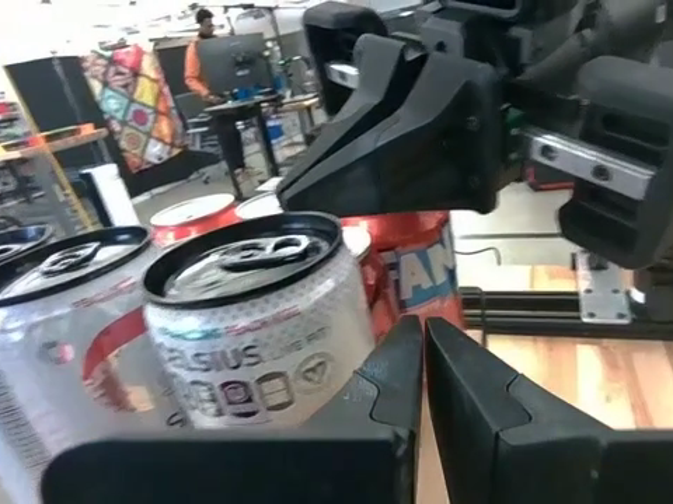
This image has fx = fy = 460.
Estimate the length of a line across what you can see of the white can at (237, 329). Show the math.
True size: about 5.3 cm
Edges: (157, 345), (365, 304)
Size in the image = sqrt((365 - 157)^2 + (345 - 304)^2) = 212 px
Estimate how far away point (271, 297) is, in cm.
10.5
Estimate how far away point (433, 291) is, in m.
0.258
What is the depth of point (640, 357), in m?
0.482
